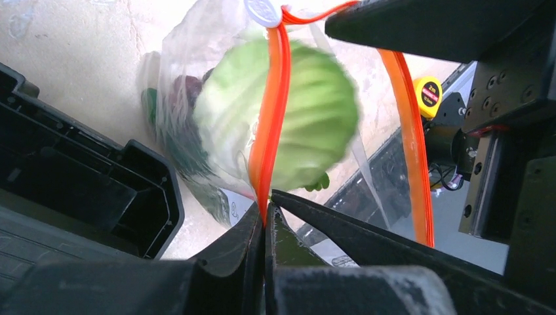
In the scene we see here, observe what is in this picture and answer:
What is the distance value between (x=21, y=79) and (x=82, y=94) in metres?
0.10

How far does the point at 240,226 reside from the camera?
10.6 centimetres

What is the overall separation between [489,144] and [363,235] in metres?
0.08

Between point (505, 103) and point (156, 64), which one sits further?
point (156, 64)

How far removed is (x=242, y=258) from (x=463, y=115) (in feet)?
1.78

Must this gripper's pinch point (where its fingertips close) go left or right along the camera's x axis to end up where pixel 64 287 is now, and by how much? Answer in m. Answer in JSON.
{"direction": "left", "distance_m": 0.018}

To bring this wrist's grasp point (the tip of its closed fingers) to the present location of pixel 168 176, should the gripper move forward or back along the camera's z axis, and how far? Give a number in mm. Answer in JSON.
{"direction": "forward", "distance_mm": 80}

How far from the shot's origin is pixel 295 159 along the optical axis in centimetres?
14.7

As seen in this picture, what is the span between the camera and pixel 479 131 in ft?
0.42

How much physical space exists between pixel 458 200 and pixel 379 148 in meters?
0.23

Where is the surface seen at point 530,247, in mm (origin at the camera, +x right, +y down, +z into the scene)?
(70, 25, 79)

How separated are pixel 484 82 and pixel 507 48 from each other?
1.6cm

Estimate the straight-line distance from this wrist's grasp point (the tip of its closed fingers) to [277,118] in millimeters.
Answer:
50

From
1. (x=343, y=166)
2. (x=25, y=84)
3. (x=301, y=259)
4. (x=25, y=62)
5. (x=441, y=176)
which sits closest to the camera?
(x=301, y=259)

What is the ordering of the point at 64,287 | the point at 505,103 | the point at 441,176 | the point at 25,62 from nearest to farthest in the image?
the point at 64,287, the point at 505,103, the point at 25,62, the point at 441,176

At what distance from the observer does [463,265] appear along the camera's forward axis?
0.242 feet

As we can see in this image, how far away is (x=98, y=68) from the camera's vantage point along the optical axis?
283mm

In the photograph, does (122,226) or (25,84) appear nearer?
(25,84)

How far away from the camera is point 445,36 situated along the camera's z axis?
12.5 centimetres

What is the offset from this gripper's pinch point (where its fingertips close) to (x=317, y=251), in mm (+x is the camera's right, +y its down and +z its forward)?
(60, 113, 272)

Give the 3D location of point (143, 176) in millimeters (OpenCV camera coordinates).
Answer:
(-108, 14, 220)

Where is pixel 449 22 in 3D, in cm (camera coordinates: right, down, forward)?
(7.0, -5.7, 11.7)

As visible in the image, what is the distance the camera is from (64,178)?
0.817 feet

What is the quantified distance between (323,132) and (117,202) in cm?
22.3

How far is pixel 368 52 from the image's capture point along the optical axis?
413 millimetres

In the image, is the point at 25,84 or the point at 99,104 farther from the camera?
the point at 99,104

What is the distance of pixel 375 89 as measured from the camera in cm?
42.8
